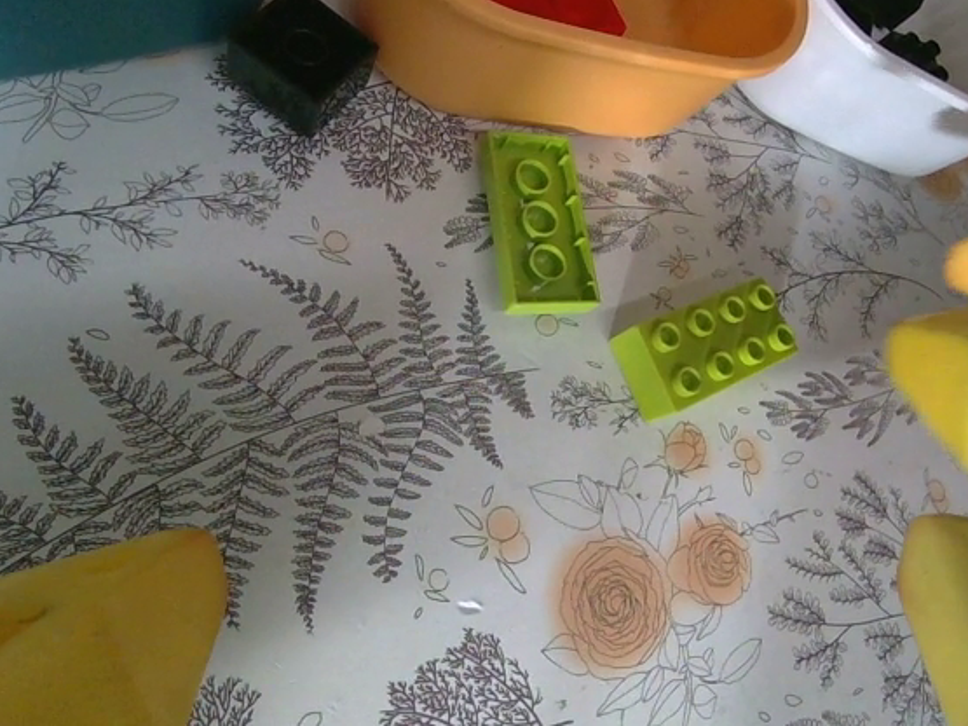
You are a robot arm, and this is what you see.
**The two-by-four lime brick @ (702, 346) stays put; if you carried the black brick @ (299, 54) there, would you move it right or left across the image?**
Right.

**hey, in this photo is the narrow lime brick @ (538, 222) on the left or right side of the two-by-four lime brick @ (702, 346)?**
Left.

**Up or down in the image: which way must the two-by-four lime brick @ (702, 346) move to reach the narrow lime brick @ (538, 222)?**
Up.

